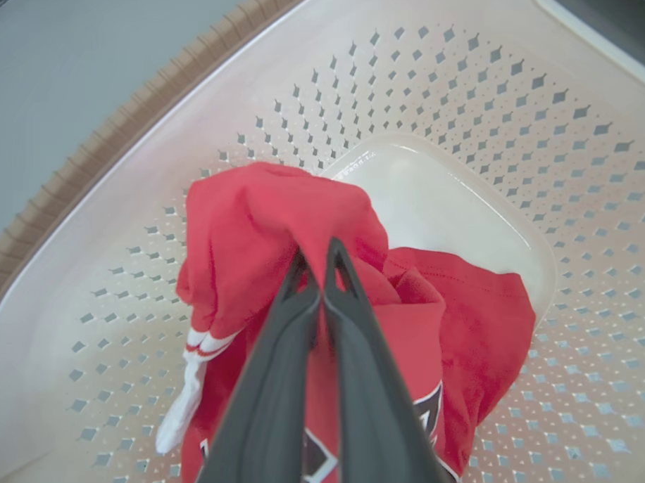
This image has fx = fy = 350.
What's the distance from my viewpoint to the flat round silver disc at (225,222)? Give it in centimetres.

No flat round silver disc in view, so I can't say.

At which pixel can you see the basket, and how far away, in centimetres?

(493,129), 21cm

